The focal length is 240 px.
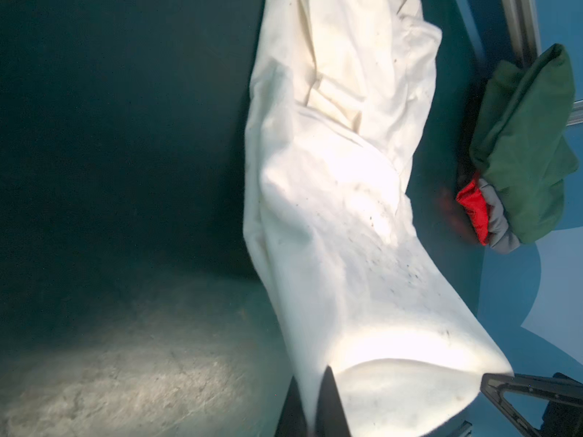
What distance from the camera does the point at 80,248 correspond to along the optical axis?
12.3 centimetres

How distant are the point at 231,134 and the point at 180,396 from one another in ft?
0.520

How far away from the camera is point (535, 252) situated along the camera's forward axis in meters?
0.527

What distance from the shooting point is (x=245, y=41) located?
0.173 meters

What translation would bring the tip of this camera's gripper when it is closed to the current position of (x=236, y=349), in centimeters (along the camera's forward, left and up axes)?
(8.1, 4.4, -3.2)

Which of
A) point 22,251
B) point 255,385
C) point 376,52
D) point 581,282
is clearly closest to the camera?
point 22,251

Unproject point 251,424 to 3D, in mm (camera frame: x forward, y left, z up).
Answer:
(181, 30, -147)

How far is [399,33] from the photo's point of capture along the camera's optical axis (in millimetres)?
251

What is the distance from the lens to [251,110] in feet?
0.561

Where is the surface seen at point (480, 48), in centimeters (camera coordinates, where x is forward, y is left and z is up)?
(44.7, -35.3, 29.7)

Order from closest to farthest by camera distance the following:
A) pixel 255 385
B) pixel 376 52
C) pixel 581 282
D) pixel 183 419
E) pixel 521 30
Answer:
1. pixel 183 419
2. pixel 255 385
3. pixel 376 52
4. pixel 521 30
5. pixel 581 282

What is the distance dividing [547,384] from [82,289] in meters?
0.335

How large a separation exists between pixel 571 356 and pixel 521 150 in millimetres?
439

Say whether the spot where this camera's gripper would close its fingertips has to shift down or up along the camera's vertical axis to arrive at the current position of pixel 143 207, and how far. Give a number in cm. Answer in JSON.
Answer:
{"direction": "up", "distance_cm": 6.0}

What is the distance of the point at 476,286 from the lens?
53.1 cm

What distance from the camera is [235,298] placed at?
0.172 m

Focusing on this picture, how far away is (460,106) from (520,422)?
1.425 ft

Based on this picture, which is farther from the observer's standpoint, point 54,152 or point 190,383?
point 190,383

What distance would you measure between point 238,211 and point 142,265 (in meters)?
0.063

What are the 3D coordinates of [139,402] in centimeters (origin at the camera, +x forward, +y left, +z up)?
(13.8, 8.5, -9.6)

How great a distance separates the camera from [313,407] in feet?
0.227

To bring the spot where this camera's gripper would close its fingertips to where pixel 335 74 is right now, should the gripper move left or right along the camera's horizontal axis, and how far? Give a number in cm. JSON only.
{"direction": "right", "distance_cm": 3.3}

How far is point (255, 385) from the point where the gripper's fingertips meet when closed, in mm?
116

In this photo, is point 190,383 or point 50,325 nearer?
point 50,325

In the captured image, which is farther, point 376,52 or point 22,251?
point 376,52

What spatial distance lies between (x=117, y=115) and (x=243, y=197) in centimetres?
7.8

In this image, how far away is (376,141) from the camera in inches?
9.21
